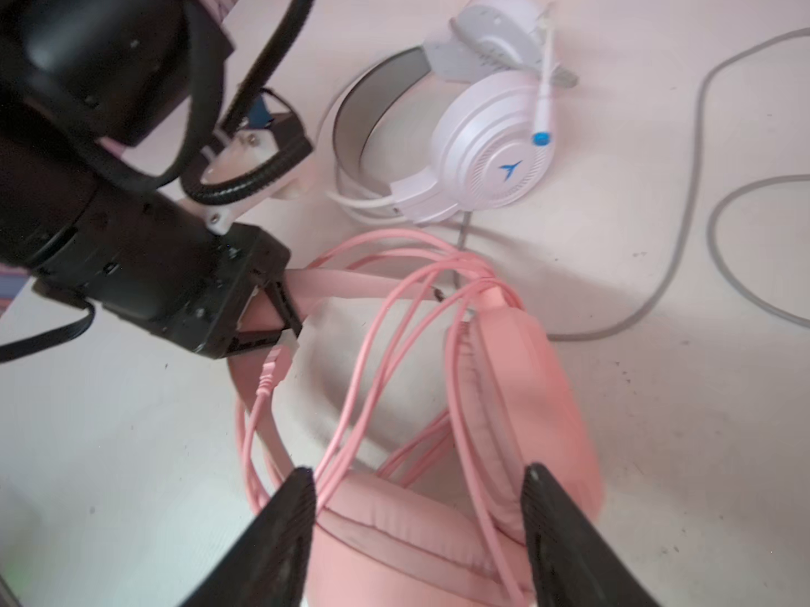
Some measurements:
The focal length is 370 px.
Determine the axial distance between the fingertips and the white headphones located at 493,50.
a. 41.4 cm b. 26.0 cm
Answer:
b
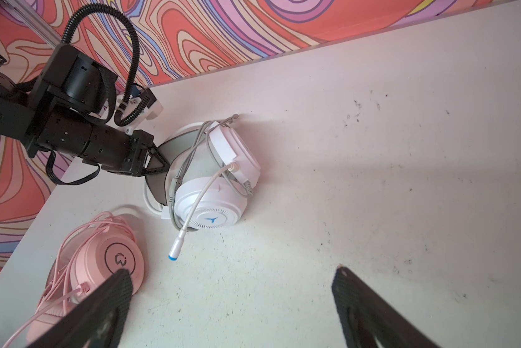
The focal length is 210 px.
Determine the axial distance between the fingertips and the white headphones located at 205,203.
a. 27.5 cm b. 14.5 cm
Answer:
b
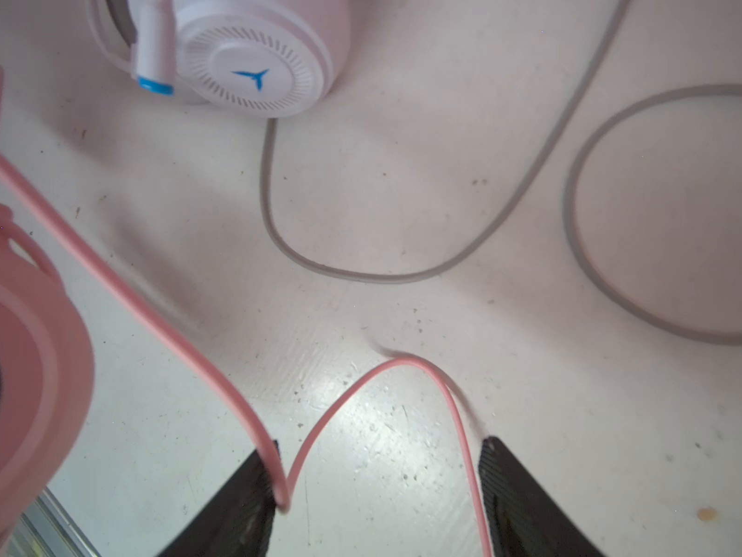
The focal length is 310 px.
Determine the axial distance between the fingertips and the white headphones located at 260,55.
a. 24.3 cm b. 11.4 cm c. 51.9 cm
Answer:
b
